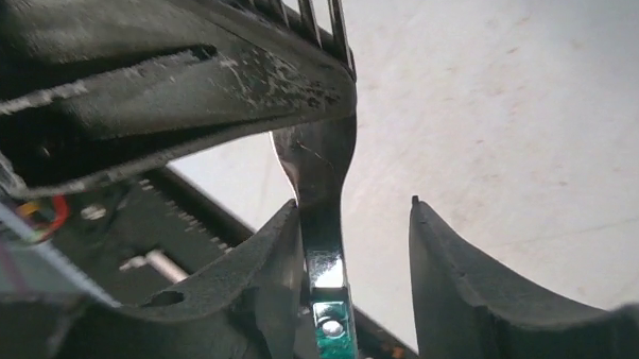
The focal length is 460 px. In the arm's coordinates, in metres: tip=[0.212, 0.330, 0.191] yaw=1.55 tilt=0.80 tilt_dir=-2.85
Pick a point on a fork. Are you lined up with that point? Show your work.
Fork: at (325, 159)
Going straight down, the gripper lands at: (356, 210)
Gap right in the picture ≈ -0.002 m
Gap up in the picture ≈ 0.019 m
Picture right, in the arm's axes = (cos(yaw), sin(yaw)) = (cos(1.55), sin(1.55)) = (0.021, 1.000)
Picture up, in the arm's axes = (-sin(yaw), cos(yaw)) = (-1.000, 0.021)
Move = gap right × picture right + gap up × picture up = -0.002 × (0.021, 1.000) + 0.019 × (-1.000, 0.021) = (-0.019, -0.002) m
Goal = tip + move = (0.212, 0.330) + (-0.019, -0.002) = (0.193, 0.328) m
Length of the move = √((-0.019)² + (-0.002)²) = 0.019 m
Lined up (within 0.02 m)? 0.019 < 0.02, so yes
